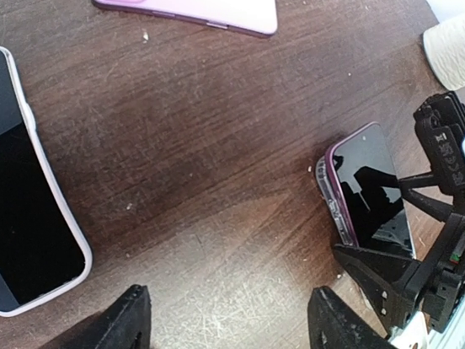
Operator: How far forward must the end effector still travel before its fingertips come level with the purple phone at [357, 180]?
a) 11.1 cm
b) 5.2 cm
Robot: a
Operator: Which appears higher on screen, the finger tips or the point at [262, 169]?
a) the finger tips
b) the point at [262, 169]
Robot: b
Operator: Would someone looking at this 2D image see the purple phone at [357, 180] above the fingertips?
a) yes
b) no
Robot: a
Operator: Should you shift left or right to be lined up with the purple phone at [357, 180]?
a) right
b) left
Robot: a
